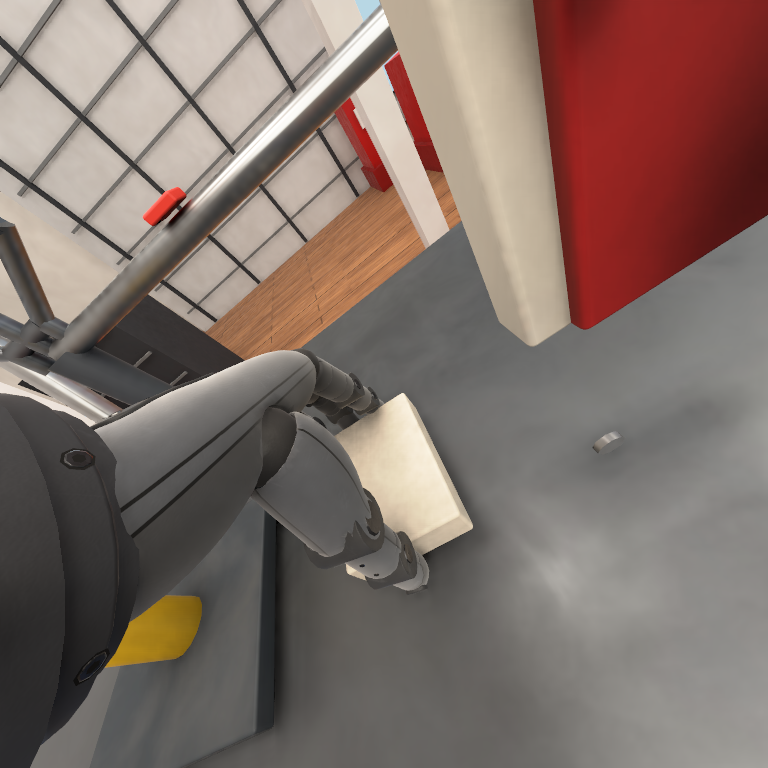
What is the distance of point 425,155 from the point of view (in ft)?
9.510

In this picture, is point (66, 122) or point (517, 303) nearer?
point (517, 303)

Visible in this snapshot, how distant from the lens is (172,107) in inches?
119.96

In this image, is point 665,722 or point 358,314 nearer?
point 665,722

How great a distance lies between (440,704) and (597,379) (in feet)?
0.615

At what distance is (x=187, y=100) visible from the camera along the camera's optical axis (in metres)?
3.032

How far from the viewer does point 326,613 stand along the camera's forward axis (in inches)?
7.04

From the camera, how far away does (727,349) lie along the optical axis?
14.2 centimetres

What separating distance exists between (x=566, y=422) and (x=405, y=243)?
2.534 m

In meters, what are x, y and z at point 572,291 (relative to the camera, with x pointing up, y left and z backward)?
(0.023, -0.047, -0.069)

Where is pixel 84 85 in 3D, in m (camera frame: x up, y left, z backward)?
(3.030, 3.040, -2.801)

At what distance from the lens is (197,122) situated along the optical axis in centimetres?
316.6

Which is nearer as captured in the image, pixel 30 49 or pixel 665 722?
pixel 665 722

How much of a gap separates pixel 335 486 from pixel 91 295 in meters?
5.973

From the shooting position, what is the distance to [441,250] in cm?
34.5

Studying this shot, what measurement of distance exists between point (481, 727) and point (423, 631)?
3.8cm

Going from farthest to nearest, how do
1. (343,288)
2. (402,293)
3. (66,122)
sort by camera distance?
(66,122), (343,288), (402,293)

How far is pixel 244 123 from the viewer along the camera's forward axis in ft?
10.736

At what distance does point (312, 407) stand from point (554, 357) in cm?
23.7

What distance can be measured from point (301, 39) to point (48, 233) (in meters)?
3.871

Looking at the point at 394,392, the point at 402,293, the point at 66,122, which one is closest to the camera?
the point at 394,392

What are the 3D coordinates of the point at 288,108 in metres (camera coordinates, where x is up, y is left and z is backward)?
(0.186, 0.064, -0.186)

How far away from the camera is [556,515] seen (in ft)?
0.468
